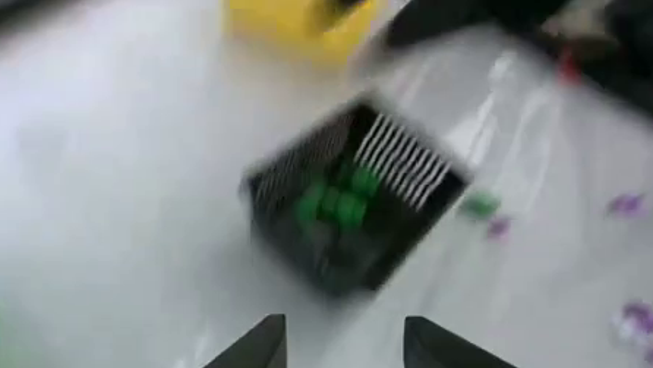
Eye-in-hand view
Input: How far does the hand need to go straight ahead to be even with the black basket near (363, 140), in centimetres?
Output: 31.3 centimetres
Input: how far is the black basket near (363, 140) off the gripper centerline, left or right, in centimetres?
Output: Right: 3.9 centimetres
